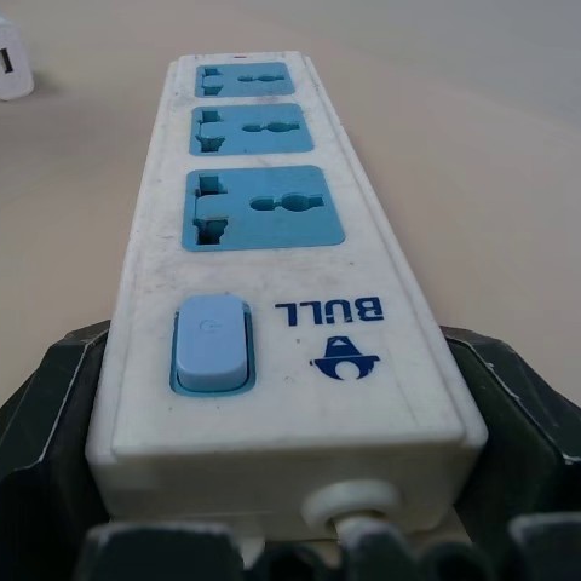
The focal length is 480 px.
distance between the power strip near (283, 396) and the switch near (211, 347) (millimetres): 12
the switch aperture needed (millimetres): 10
